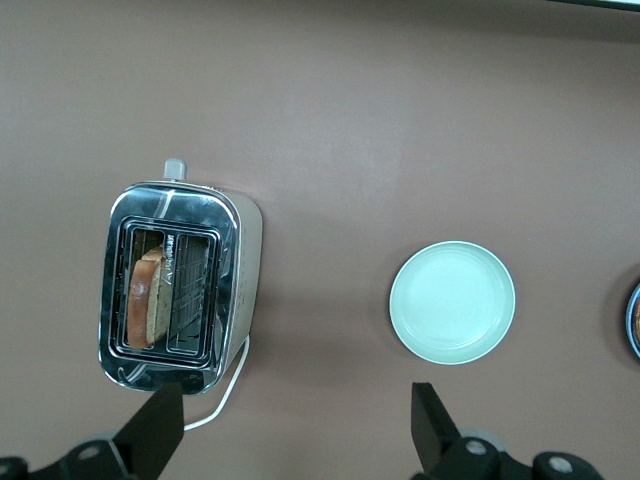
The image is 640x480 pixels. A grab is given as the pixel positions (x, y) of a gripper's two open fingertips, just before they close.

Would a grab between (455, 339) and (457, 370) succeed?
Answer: Yes

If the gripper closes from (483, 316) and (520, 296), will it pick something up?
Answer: No

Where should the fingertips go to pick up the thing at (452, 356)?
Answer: [[408, 354], [423, 334]]

